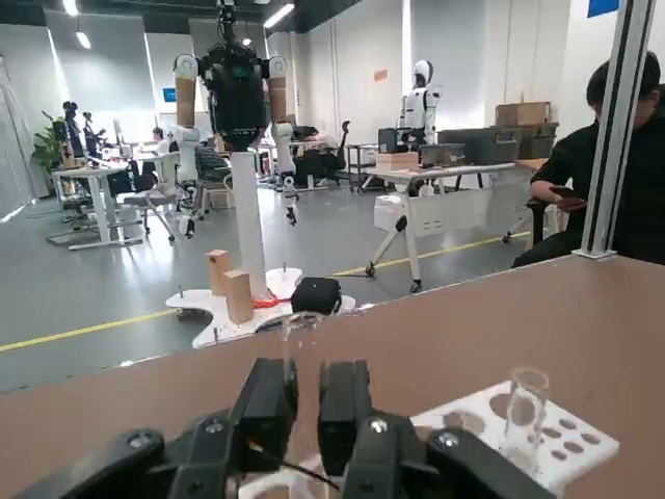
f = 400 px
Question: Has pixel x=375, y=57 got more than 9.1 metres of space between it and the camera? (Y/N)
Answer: N

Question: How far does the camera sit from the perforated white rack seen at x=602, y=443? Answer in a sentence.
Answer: In this image, the depth of the perforated white rack seen at x=602, y=443 is roughly 0.21 metres.

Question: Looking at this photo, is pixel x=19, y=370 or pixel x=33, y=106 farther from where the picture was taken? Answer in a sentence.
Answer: Of pixel x=19, y=370 and pixel x=33, y=106, the camera is farther from pixel x=33, y=106.

